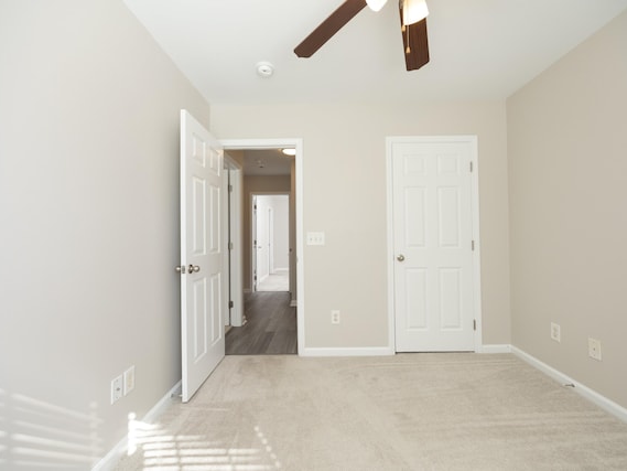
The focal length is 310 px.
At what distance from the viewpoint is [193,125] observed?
2199 millimetres

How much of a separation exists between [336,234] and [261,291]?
4.46 metres

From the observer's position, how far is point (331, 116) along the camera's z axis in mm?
2973

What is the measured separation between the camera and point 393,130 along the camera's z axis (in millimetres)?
2966

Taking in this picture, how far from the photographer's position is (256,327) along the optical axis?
3.99 m

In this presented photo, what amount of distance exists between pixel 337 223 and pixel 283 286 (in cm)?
513

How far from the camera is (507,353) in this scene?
2.89m

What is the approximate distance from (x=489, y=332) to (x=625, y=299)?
4.02 feet

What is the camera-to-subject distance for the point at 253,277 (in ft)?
24.0

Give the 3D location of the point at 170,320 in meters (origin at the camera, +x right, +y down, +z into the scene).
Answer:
(-0.98, 0.58, 2.14)

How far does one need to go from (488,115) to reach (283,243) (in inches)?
344

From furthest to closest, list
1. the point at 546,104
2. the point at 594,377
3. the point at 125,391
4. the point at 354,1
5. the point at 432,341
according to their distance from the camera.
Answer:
the point at 432,341
the point at 546,104
the point at 594,377
the point at 125,391
the point at 354,1

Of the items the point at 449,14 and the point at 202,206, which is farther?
the point at 202,206

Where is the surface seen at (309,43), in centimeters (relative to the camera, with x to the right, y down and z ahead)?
(-2, -96, 156)

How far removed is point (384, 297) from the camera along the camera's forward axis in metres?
2.94

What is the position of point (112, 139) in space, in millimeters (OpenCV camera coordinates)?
(-1010, -483, 1573)

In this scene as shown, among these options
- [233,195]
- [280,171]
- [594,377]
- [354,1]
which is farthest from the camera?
[280,171]

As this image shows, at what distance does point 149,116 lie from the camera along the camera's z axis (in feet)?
6.25

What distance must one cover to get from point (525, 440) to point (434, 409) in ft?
1.55

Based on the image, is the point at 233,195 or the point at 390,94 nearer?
the point at 390,94

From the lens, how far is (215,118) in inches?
117

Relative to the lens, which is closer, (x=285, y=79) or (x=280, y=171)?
(x=285, y=79)

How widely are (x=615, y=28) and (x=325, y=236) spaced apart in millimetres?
2357
